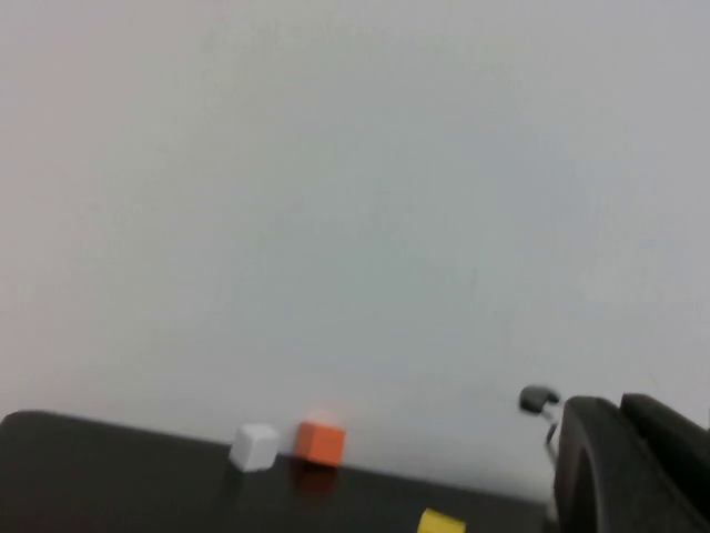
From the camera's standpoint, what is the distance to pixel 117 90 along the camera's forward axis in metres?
0.614

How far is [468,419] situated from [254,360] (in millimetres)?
246

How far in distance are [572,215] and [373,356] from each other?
262 millimetres

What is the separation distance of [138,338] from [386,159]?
0.300m

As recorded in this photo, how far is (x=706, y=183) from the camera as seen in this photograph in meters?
0.743

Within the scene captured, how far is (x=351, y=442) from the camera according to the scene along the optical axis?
0.708 m

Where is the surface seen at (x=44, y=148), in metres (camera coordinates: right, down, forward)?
(-0.276, -0.115, 0.611)

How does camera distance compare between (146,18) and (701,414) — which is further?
(701,414)

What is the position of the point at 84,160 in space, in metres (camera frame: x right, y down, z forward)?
(-0.244, -0.105, 0.619)

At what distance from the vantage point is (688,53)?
718mm

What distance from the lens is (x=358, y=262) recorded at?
2.232ft

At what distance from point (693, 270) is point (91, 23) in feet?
2.204

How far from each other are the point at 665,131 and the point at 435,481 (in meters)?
0.452

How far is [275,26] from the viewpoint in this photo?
2.070ft

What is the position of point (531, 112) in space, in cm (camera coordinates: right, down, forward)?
(18.7, -16.8, 69.4)

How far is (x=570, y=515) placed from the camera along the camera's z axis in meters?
0.106

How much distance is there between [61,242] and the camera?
2.056ft

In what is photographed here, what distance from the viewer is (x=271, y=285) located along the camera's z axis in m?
0.666

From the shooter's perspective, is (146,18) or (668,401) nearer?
(146,18)

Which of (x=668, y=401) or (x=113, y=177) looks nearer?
(x=113, y=177)

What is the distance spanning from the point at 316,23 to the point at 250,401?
0.374m
